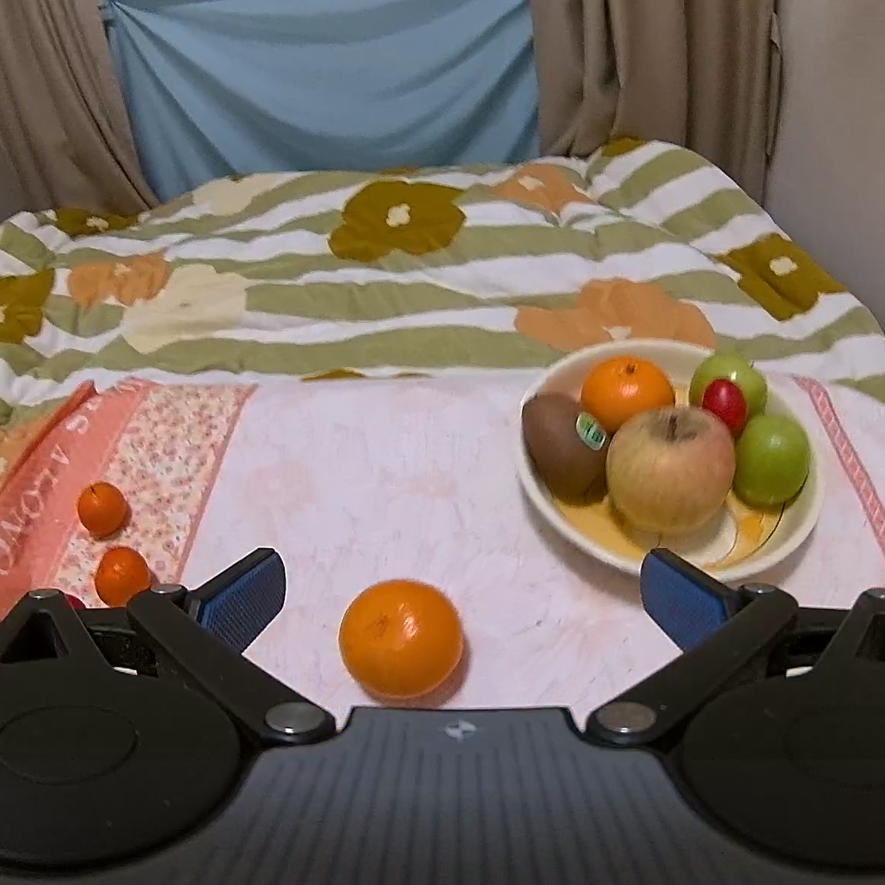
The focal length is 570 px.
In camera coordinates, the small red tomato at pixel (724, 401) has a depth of 12 inches.
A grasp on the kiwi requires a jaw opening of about 2 inches.
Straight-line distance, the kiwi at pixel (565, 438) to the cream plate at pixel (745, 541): 5 inches.
